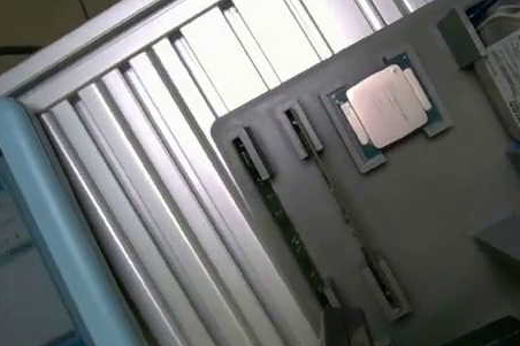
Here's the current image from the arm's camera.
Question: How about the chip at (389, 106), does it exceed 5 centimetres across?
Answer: no

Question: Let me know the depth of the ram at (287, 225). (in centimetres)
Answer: approximately 27.9 centimetres

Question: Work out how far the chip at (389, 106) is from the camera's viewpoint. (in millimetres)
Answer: approximately 277 millimetres

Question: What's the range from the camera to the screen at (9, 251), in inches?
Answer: approximately 10.7 inches

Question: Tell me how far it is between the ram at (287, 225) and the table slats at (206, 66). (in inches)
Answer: approximately 4.7 inches

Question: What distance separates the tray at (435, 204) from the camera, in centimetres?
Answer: approximately 29.0 centimetres

